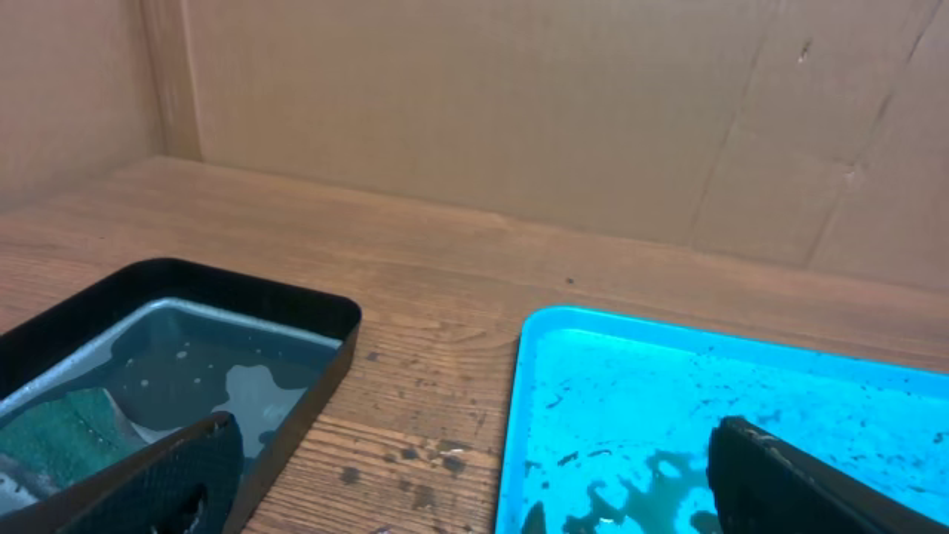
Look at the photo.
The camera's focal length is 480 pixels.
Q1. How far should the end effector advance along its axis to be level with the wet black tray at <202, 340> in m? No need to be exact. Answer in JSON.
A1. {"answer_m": 0.22}

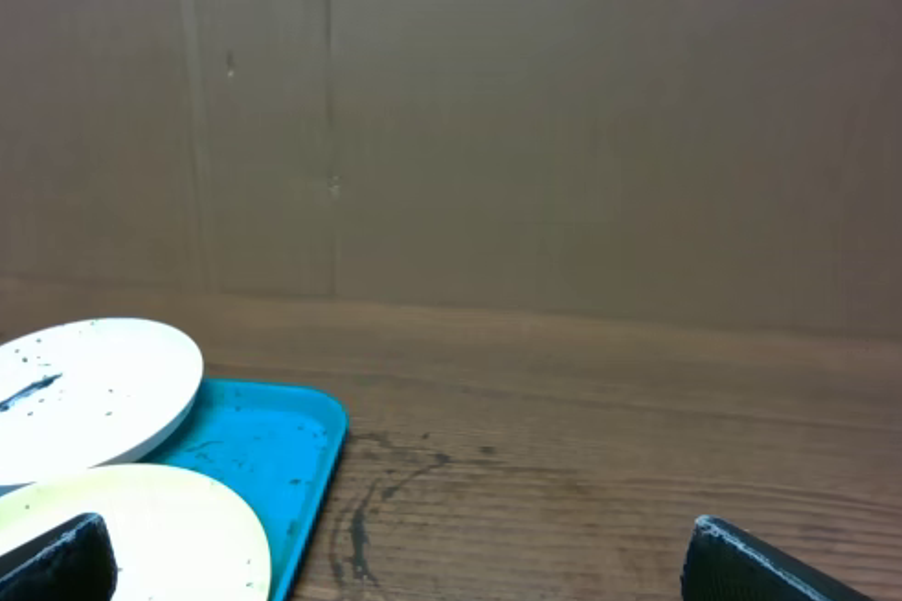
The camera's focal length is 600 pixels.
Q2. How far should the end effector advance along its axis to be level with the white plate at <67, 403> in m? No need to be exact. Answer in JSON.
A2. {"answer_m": 0.30}

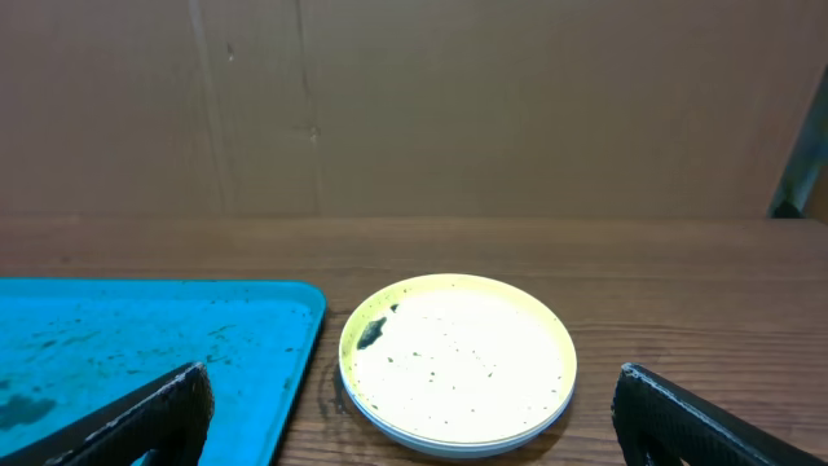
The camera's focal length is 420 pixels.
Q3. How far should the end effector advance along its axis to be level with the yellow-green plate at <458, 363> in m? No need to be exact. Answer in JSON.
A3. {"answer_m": 0.19}

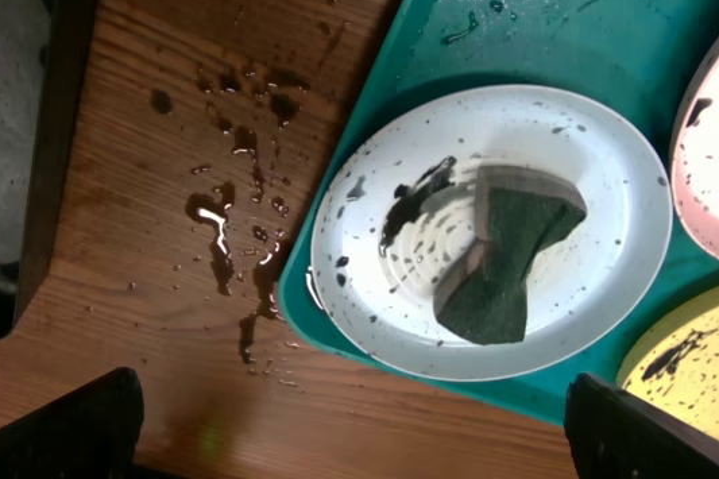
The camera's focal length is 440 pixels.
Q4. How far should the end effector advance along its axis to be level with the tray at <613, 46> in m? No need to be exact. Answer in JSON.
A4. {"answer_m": 0.14}

